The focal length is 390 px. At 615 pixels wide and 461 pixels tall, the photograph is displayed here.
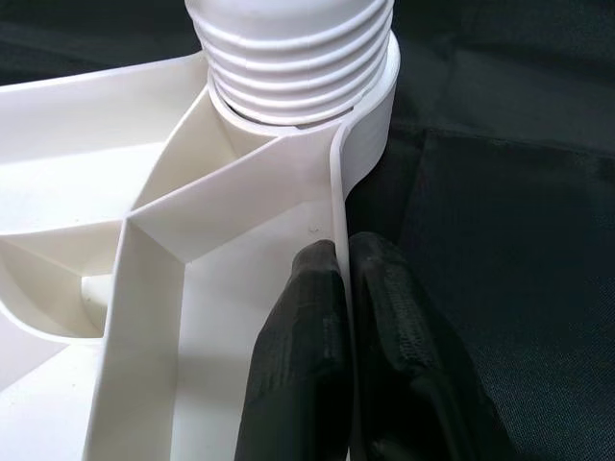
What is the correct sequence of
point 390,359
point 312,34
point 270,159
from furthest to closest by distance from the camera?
point 270,159
point 312,34
point 390,359

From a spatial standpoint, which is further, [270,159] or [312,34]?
[270,159]

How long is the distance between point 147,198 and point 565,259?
0.13 m

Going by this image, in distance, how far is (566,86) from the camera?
0.15m

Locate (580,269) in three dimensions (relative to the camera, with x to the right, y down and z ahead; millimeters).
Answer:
(81, 12, 116)

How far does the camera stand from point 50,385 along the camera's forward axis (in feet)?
0.46

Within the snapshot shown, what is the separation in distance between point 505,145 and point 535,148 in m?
0.01

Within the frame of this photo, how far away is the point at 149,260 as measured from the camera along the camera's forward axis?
11.8 cm

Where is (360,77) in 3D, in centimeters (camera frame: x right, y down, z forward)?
(1.3, -3.9, 10.1)

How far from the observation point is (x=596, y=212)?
0.408ft

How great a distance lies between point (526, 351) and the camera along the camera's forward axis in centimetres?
10.8

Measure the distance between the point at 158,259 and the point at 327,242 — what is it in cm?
6.4

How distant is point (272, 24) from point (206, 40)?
21 millimetres

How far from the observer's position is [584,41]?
0.519ft

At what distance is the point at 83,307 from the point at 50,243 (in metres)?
0.03

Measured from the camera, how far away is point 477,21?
0.561 feet

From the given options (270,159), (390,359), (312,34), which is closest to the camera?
(390,359)

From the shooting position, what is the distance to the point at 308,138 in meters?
0.11

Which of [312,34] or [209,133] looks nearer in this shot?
[312,34]

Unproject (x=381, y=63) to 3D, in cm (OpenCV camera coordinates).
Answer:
(1.9, -4.5, 10.6)

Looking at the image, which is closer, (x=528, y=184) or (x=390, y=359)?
(x=390, y=359)

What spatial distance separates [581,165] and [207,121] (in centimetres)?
13.4

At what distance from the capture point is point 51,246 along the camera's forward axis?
0.13 metres
